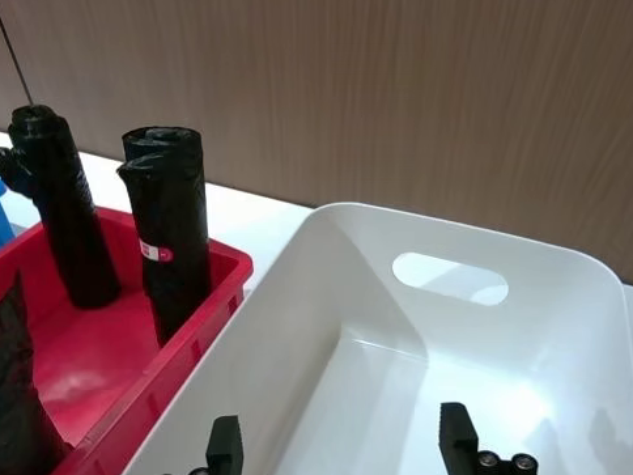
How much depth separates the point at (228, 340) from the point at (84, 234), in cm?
12.6
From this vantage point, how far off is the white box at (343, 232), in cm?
35.6
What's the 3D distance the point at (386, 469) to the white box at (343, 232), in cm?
15.8
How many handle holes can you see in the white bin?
I can see one handle hole in the white bin.
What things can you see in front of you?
I can see black plastic rolls, a red bin, an empty white bin, a white surface, a brown panel and a bit of something blue.
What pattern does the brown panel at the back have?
Fine vertical wood grain
